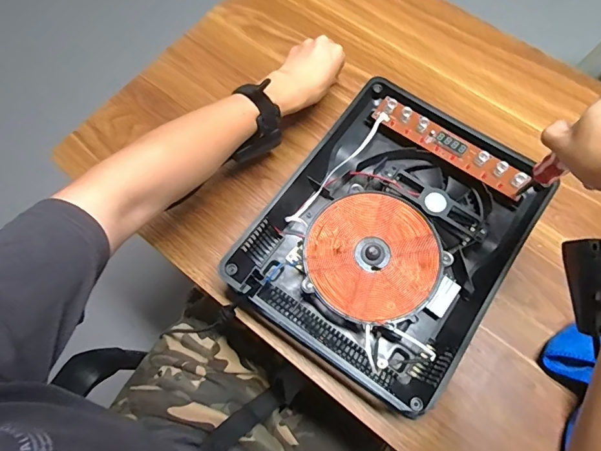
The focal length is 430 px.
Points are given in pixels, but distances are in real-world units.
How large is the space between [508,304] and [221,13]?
60.6cm

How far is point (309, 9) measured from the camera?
713 millimetres

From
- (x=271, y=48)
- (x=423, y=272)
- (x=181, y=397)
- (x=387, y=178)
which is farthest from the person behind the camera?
(x=271, y=48)

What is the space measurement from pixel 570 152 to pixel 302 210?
11.97 inches

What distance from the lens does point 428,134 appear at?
54.8 centimetres

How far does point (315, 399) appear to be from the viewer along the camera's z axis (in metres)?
0.738

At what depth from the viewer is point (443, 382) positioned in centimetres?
44.7

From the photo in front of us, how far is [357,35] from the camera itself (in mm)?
698

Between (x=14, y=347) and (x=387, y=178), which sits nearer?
(x=14, y=347)

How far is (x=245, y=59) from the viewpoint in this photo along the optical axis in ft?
2.272

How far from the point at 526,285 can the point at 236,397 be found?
440mm

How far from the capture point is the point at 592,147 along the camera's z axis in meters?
0.307

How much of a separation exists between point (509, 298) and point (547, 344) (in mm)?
65

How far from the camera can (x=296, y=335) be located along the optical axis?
51.2cm

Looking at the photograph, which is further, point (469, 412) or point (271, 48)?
point (271, 48)

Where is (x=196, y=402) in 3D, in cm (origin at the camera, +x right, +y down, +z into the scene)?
(-15.3, 26.1, 63.0)

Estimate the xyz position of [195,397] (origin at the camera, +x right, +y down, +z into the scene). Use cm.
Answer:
(-15.9, 26.1, 64.7)

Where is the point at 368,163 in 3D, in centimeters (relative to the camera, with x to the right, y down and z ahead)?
(8.6, -7.8, 54.2)

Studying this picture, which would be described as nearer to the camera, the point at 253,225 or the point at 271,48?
the point at 253,225

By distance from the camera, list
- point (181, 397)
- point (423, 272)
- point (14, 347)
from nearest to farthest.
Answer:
point (14, 347)
point (423, 272)
point (181, 397)

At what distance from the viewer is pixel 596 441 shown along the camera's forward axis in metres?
0.250

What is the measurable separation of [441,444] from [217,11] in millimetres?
688

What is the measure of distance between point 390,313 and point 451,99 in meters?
0.358
